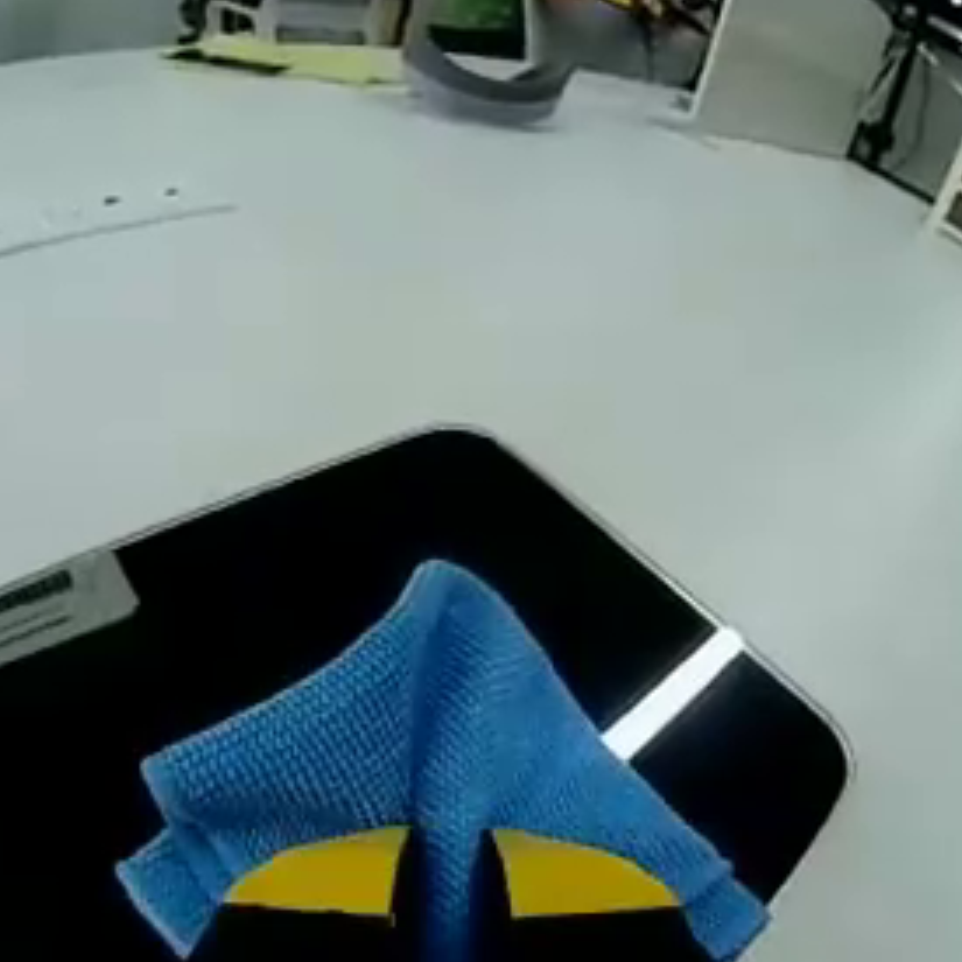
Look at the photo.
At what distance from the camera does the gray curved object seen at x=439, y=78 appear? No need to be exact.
61 centimetres
